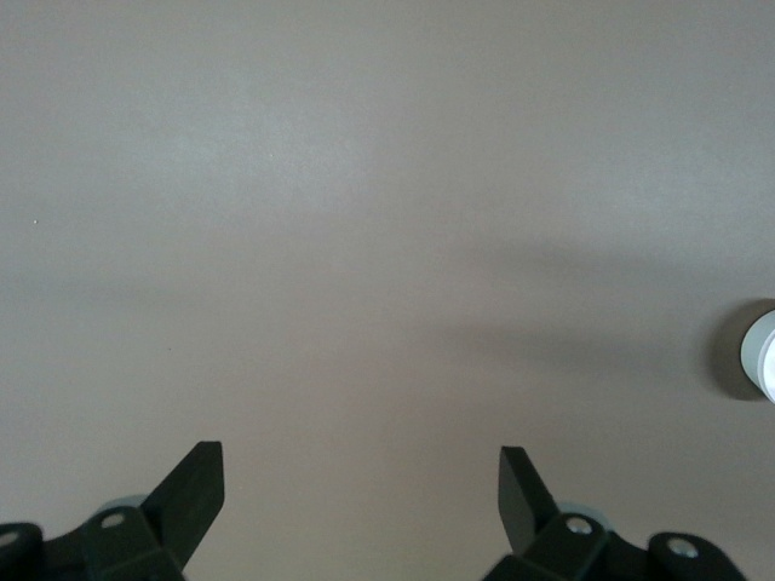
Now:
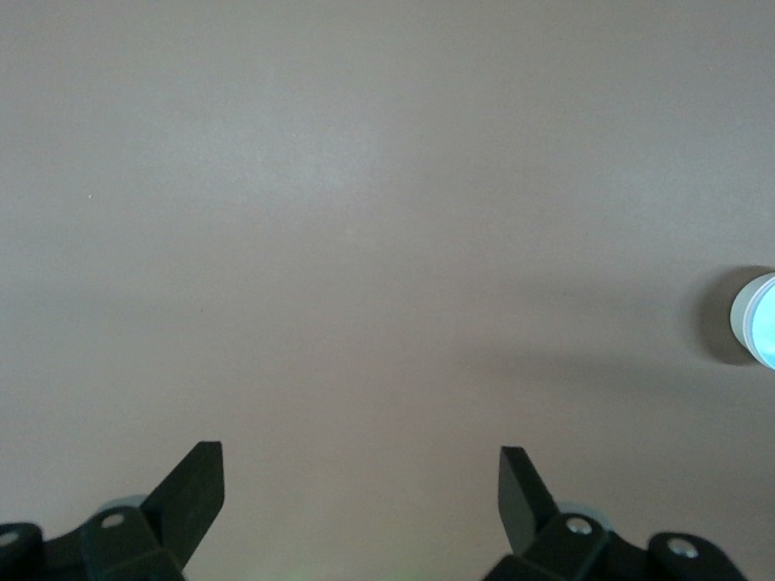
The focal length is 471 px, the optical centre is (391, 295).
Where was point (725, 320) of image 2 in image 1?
[736, 357]
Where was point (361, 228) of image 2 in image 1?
[352, 242]
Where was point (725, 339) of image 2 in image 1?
[737, 376]
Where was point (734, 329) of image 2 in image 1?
[745, 367]
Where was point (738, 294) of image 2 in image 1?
[749, 329]
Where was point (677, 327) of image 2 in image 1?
[686, 359]
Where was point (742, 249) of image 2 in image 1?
[761, 281]
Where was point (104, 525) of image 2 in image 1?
on the gripper
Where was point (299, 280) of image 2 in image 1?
[282, 296]
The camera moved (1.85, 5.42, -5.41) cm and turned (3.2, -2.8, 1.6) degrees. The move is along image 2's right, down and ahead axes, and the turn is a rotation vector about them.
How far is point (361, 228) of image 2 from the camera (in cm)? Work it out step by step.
Same point in image 1: (352, 242)
Lens distortion: small
With the camera's turn undone = (352, 242) rotated by (-3.2, 2.8, -1.6) degrees = (374, 269)
Disparity in y = 269 - 228 = 41 px
Pixels from centre = 269 - 295 = -26 px
Depth = (focal length * move down - pixels from centre * move ahead) / disparity = (471 * 5.42 - (-26) * (-5.41)) / 41 = (2552.82 - 140.66) / 41 = 2412.16 / 41 = 58.8 cm
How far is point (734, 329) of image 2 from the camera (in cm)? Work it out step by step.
Same point in image 1: (745, 367)
Lens distortion: small
With the camera's turn undone = (745, 367) rotated by (-3.2, 2.8, -1.6) degrees = (789, 387)
Disparity in y = 387 - 329 = 58 px
Pixels from centre = 387 - 295 = 92 px
Depth = (focal length * move down - pixels from centre * move ahead) / disparity = (471 * 5.42 - 92 * (-5.41)) / 58 = (2552.82 - (-497.72)) / 58 = 3050.54 / 58 = 52.6 cm
